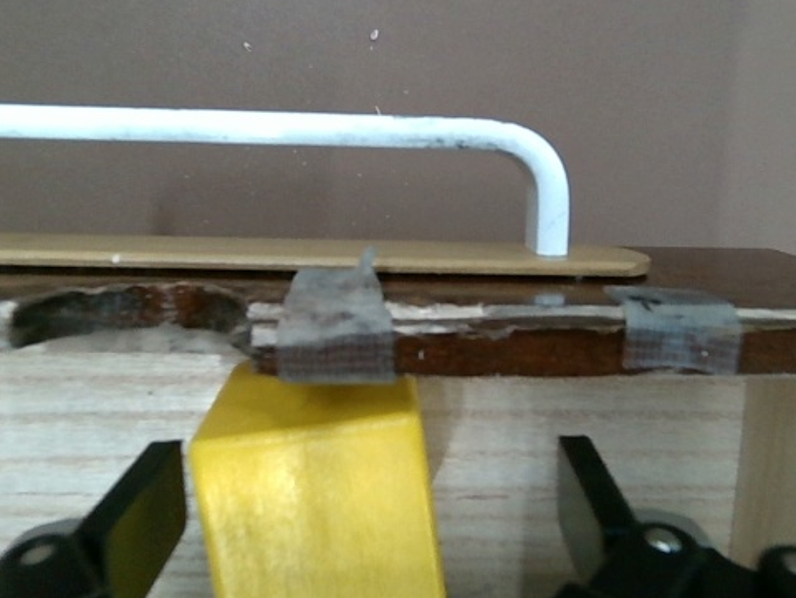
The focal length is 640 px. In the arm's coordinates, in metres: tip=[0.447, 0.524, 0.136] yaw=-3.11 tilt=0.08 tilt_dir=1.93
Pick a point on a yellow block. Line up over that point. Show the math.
Yellow block: at (308, 471)
Going straight down, the gripper lands at: (372, 449)
Error right in the picture ≈ -0.012 m
Error up in the picture ≈ 0.014 m, ignoring height (the point only appears below the landing spot because of the viewpoint)
Picture right, in the arm's axes = (cos(yaw), sin(yaw)) = (cos(-3.11), sin(-3.11)) = (-1.000, -0.032)
Picture up, in the arm's axes = (-sin(yaw), cos(yaw)) = (0.032, -1.000)
Move = error right · picture right + error up · picture up = -0.012 · (-1.000, -0.032) + 0.014 · (0.032, -1.000) = (0.012, -0.014) m
New position = tip + move = (0.447, 0.524) + (0.012, -0.014) = (0.459, 0.510) m
Distance to move = √(0.012² + (-0.014)²) = 0.018 m
Lined up to begin with (within 0.02 m)? 0.018 < 0.02, so yes
